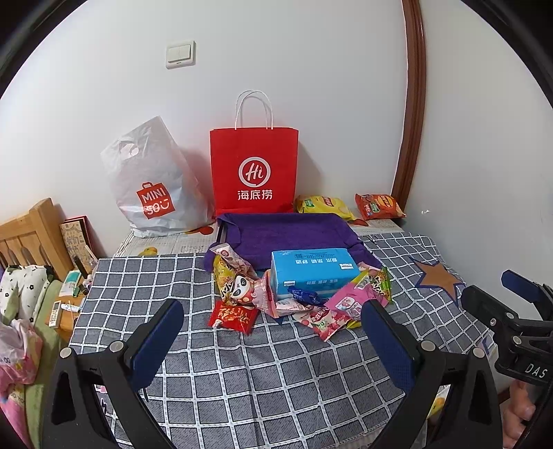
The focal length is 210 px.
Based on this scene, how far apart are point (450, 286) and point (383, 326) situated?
48.4 centimetres

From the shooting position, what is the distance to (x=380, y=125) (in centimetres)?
60.5

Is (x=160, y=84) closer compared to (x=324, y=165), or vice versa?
(x=160, y=84)

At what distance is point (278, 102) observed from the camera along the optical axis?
20.99 inches

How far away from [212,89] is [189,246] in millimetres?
445

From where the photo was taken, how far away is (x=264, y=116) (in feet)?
1.812

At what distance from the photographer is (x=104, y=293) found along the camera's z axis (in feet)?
1.101

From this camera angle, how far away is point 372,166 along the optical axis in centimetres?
69.6

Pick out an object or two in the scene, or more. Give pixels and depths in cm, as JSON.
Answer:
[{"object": "red paper bag", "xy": [254, 171], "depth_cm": 54.2}]

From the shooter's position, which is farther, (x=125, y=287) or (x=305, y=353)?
(x=125, y=287)

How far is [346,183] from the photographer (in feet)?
2.365

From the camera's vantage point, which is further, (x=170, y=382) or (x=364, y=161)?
(x=364, y=161)

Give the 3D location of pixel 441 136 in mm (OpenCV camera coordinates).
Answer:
(570, -350, 482)

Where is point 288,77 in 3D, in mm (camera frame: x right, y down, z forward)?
(49, -476, 489)

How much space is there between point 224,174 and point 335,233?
338 millimetres

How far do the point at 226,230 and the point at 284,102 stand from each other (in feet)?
1.361

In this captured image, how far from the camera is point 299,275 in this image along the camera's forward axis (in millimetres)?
350

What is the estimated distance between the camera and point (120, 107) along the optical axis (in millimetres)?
432
